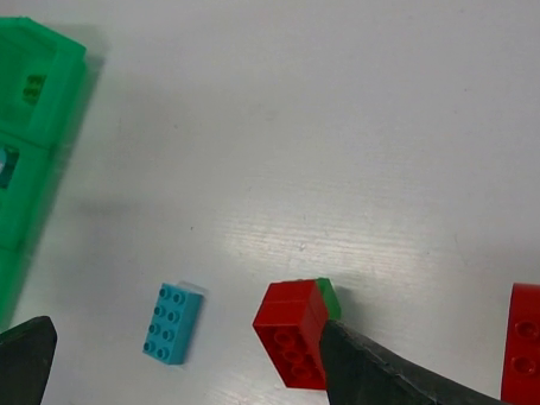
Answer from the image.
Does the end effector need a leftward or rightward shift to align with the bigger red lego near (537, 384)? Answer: Hmm, right.
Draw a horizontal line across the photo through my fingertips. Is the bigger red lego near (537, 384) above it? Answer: No.
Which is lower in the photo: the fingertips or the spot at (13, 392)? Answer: In the photo, the spot at (13, 392) appears lower than the fingertips.
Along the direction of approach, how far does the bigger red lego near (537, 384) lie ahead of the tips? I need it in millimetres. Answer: The bigger red lego near (537, 384): 13 millimetres.
